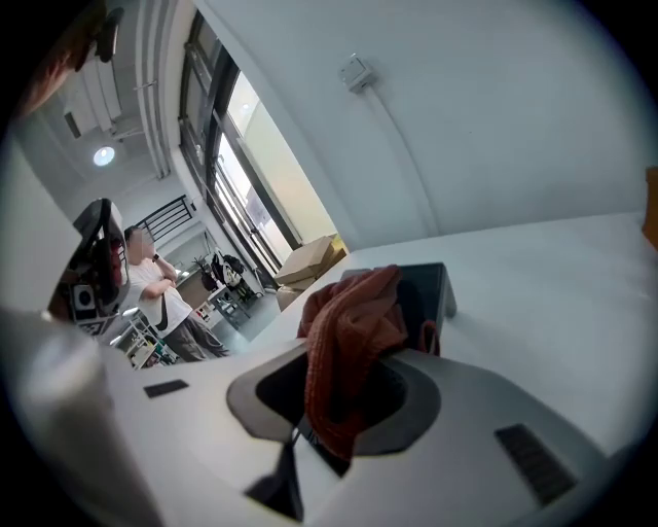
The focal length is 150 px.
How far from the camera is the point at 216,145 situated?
1372 millimetres

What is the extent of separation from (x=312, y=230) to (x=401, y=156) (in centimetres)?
103.8

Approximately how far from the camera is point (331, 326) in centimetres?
8.0

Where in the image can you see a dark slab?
(428, 294)

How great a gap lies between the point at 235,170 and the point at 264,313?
85.88 inches

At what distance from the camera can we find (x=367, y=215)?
53.3 cm

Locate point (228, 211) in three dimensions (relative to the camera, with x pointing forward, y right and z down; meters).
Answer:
(2.240, -1.755, -0.836)

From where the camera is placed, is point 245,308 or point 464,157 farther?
point 245,308

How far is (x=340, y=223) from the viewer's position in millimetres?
617

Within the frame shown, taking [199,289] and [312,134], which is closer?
[312,134]

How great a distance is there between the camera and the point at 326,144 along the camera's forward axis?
17.97 inches

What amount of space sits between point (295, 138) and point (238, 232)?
2428 mm

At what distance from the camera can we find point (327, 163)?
497 millimetres

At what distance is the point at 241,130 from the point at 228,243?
2.451 m

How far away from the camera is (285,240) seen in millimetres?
1501

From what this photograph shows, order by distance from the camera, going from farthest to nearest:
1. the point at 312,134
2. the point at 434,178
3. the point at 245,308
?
the point at 245,308, the point at 312,134, the point at 434,178

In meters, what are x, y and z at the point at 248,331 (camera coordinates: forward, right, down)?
(2.205, -1.385, 1.137)

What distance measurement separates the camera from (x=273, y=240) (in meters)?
1.815

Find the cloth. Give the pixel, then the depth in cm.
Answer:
[345, 341], 7.5 cm
